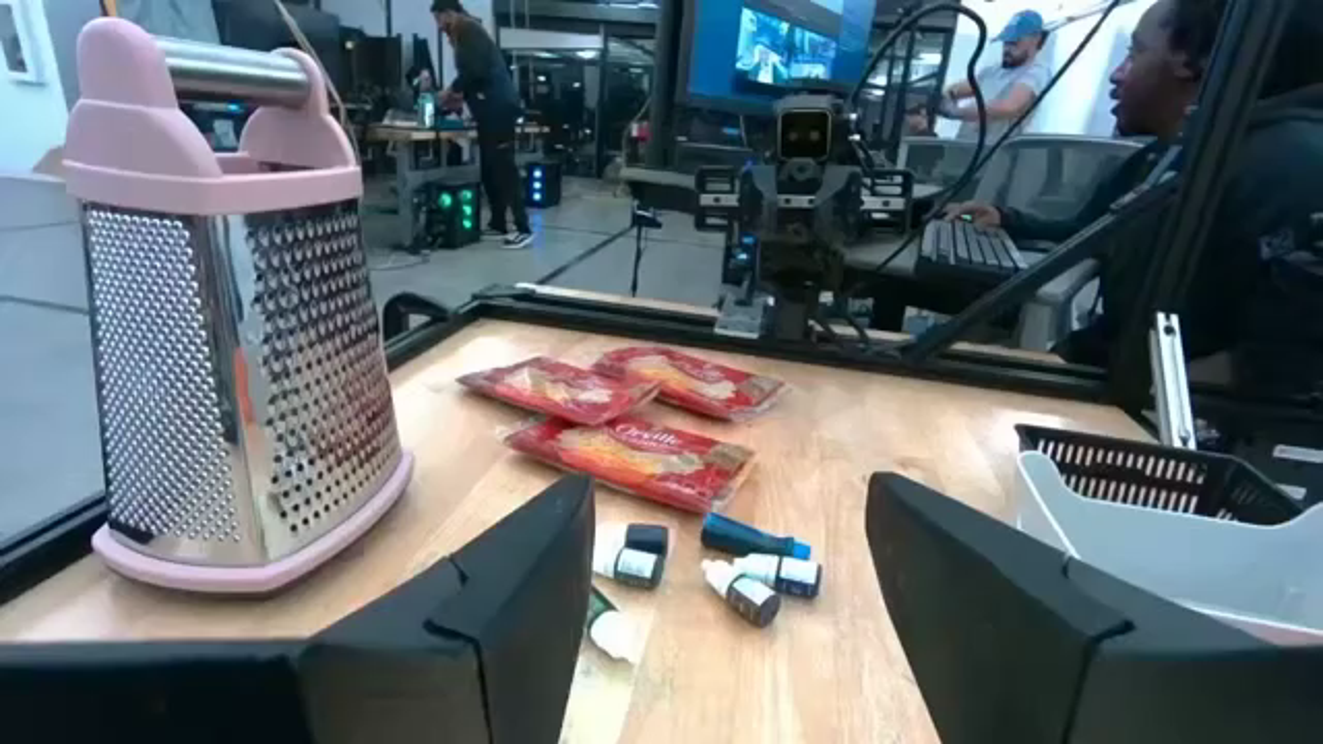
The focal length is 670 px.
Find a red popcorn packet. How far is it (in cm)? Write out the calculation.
Pixel: (710, 389)
Edge pixels: (601, 357), (770, 405)
Size in the image = sqrt((770 - 601)^2 + (405 - 357)^2) = 176 px
Real size ≈ 16.8 cm
Distance = focal length * real size / size in the image = 670 * 16.8 / 176 = 64.0 cm
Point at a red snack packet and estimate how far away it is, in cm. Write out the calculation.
Pixel: (664, 463)
Edge pixels: (524, 425), (737, 484)
Size in the image = sqrt((737 - 524)^2 + (484 - 425)^2) = 221 px
Real size ≈ 16.5 cm
Distance = focal length * real size / size in the image = 670 * 16.5 / 221 = 50.0 cm
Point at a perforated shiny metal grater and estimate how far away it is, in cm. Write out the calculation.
Pixel: (259, 466)
Edge pixels: (217, 45), (259, 592)
Size in the image = sqrt((259 - 217)^2 + (592 - 45)^2) = 549 px
Real size ≈ 25.5 cm
Distance = focal length * real size / size in the image = 670 * 25.5 / 549 = 31.1 cm
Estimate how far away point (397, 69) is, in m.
4.258
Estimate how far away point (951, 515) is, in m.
0.088
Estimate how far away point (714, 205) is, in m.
0.591
